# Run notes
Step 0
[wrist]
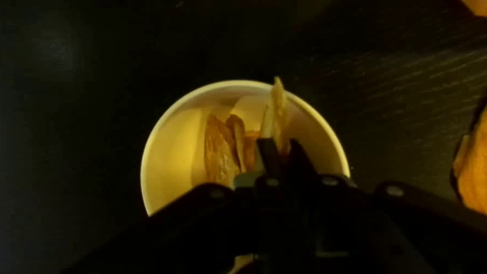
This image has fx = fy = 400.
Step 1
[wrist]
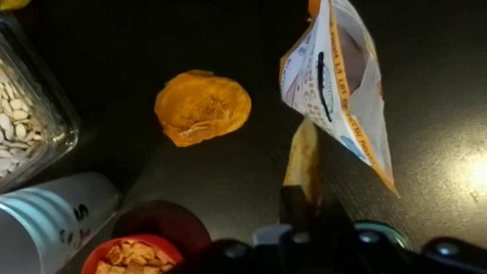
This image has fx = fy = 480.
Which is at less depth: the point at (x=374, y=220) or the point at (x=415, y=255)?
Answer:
the point at (x=415, y=255)
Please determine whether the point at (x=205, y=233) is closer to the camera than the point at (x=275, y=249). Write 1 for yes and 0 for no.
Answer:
0
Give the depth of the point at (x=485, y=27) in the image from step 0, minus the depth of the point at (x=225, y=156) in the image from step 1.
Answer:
-252mm
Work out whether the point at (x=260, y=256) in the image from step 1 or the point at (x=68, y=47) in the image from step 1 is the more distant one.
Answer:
the point at (x=68, y=47) in the image from step 1
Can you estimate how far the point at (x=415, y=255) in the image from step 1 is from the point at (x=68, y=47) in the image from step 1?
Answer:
467mm
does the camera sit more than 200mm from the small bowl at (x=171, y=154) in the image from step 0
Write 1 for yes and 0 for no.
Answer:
1
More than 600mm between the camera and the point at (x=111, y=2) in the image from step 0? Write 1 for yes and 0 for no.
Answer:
0
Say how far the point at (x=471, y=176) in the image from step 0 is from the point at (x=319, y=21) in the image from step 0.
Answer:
134mm
